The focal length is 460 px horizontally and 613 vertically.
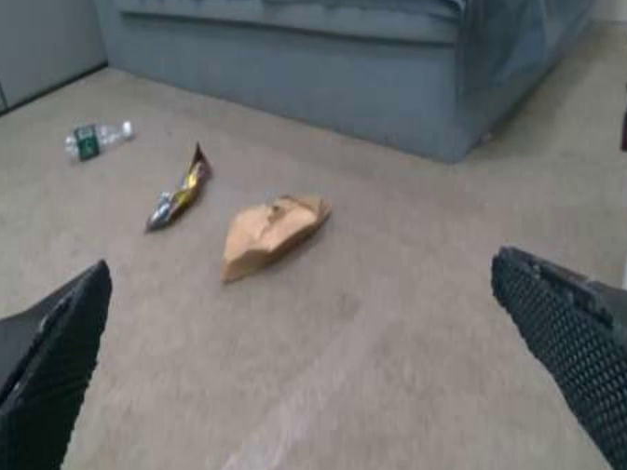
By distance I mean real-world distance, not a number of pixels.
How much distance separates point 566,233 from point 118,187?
82.5 cm

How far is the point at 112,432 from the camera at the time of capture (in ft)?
1.683

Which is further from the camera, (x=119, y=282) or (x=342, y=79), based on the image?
(x=342, y=79)

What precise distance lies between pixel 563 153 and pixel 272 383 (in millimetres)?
643

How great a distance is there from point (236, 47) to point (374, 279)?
26.25 inches

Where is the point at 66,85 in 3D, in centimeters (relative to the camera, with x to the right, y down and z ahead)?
(-86.7, -39.6, 151.2)

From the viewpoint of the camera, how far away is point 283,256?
2.367ft

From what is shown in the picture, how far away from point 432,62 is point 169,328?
1.784 ft

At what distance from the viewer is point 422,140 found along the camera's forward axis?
0.888 metres

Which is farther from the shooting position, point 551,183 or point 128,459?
point 551,183

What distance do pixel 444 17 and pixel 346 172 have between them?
266 mm

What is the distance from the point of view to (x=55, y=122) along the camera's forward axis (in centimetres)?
126.9

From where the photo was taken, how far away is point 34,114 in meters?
1.346

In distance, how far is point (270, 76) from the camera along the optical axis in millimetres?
1086

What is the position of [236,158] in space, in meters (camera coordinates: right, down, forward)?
(-0.170, -0.123, 0.975)

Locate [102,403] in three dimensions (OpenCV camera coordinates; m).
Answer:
(-0.267, 0.159, 0.542)

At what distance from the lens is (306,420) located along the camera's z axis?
1.673 feet

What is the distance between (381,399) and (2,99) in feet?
4.847

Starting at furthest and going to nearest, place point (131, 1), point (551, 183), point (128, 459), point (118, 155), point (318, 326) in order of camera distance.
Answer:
point (131, 1) > point (118, 155) > point (551, 183) > point (318, 326) > point (128, 459)

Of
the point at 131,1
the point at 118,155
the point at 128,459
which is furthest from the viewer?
the point at 131,1

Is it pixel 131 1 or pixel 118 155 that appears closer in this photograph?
pixel 118 155

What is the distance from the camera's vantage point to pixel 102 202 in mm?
901

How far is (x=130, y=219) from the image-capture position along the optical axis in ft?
2.749
